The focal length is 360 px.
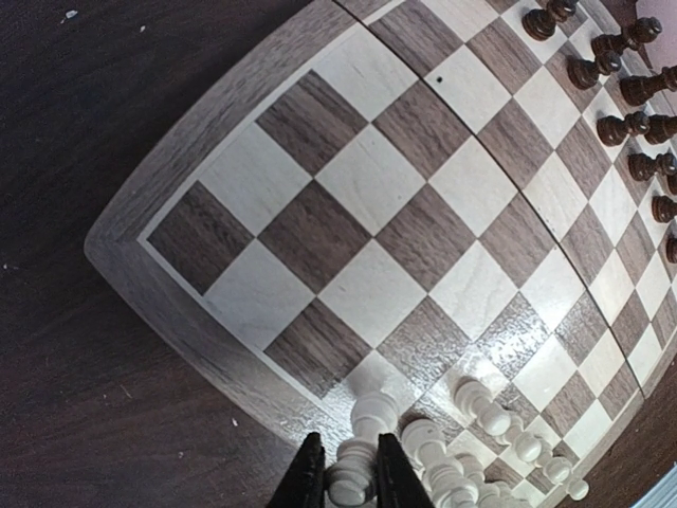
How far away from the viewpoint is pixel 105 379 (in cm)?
14.5

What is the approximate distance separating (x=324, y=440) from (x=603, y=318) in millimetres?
149

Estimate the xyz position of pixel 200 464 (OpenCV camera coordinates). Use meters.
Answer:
(-0.077, 0.105, 0.156)

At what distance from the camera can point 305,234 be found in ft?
0.416

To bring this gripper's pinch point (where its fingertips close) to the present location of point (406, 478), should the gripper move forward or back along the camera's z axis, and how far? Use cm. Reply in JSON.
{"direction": "back", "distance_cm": 2.5}

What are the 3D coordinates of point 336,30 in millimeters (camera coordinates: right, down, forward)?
(-4, -92, 119)

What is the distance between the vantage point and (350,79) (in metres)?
0.122

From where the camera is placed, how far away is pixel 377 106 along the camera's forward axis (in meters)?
0.125

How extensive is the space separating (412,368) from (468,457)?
6.0cm

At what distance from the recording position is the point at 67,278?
0.453ft

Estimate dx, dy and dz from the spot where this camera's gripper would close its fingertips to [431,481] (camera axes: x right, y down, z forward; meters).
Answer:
(0.028, 0.024, 0.016)

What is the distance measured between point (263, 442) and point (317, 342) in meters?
0.072

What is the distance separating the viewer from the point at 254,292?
0.416 feet

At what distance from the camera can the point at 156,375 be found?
0.149 metres

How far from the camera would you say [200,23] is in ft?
0.440

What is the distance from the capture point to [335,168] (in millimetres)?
125

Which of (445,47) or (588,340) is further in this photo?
(588,340)

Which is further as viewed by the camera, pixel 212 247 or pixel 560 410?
pixel 560 410

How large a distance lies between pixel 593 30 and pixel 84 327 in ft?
1.019

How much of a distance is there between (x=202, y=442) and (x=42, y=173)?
6.31 inches

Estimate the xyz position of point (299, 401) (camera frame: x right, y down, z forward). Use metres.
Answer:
(-0.019, 0.054, 0.134)

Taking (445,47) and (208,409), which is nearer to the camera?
(445,47)

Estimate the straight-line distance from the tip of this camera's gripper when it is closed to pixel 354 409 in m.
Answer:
0.028

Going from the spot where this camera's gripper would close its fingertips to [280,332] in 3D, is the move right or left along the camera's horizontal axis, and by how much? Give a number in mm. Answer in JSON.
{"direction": "left", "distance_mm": 26}

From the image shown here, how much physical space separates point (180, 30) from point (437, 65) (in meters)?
0.121
